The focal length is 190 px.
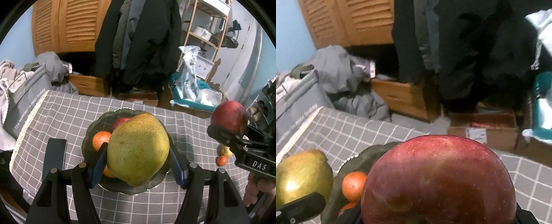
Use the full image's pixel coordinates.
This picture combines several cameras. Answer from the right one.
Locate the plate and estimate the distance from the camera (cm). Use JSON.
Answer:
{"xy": [364, 159], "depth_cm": 38.1}

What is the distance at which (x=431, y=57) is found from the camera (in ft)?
1.946

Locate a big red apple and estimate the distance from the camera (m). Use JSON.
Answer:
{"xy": [439, 205], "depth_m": 0.068}

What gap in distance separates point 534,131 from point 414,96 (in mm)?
567

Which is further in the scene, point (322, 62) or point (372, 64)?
point (372, 64)

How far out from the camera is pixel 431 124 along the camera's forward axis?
3.187ft

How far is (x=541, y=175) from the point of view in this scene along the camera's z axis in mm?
271

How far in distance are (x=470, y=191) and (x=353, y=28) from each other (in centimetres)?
92.3

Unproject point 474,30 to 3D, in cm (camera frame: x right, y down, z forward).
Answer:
(14.8, -21.7, 45.0)

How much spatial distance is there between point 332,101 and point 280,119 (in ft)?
1.206

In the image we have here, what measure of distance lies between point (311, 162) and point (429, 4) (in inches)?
19.47

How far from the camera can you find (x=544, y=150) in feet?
1.369

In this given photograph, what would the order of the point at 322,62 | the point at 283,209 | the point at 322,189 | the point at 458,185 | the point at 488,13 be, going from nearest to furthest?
1. the point at 458,185
2. the point at 283,209
3. the point at 322,189
4. the point at 488,13
5. the point at 322,62

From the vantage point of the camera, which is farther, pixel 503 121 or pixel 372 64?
pixel 372 64

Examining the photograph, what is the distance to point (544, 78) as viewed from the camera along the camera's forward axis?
514 millimetres

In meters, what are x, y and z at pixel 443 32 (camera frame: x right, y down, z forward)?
(0.073, -0.214, 0.480)

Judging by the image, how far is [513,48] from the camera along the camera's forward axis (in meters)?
0.481

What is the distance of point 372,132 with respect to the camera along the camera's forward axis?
1.520 ft

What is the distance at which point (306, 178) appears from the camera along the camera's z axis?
0.464ft
